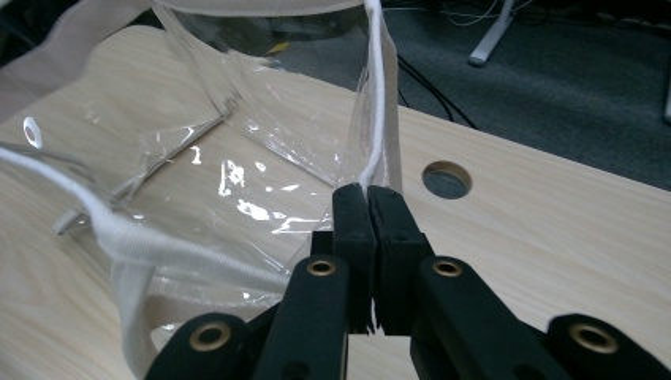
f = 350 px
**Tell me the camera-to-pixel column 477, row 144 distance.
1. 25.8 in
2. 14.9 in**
2. 14.9 in

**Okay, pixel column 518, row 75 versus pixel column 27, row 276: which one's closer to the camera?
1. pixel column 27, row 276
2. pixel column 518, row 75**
1. pixel column 27, row 276

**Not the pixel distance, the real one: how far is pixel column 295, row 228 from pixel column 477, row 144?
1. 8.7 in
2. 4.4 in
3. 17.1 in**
1. 8.7 in

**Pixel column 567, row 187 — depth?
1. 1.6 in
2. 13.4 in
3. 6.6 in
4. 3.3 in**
2. 13.4 in

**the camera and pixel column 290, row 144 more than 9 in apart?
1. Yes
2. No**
1. Yes

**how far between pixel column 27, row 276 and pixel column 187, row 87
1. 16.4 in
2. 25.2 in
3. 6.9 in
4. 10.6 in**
4. 10.6 in

